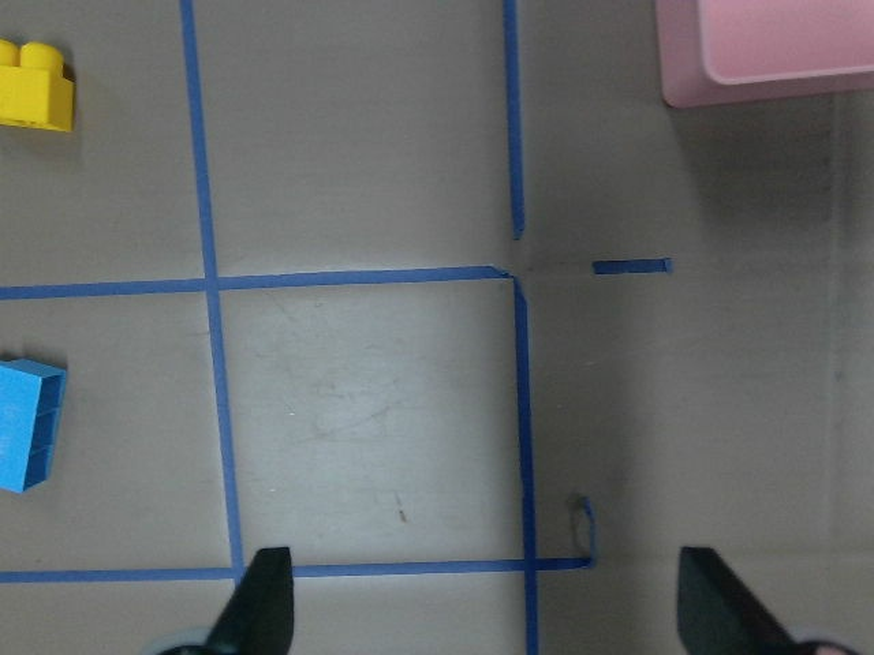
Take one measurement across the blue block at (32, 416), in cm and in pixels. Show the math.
Physical size ≈ 9.7 cm
Opposite edges: (32, 362), (32, 485)
Size in the image = 485 − 362 = 123 px
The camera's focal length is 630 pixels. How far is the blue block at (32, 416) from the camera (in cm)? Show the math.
Distance from the camera = focal length × physical size / size in the image = 630 × 9.7 / 123 = 49.7 cm
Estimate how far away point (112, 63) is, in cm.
46.5
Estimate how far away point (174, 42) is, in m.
0.461
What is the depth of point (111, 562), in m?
0.521
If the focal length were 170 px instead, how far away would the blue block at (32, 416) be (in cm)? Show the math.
Distance from the camera = focal length × physical size / size in the image = 170 × 9.7 / 123 = 13.4 cm
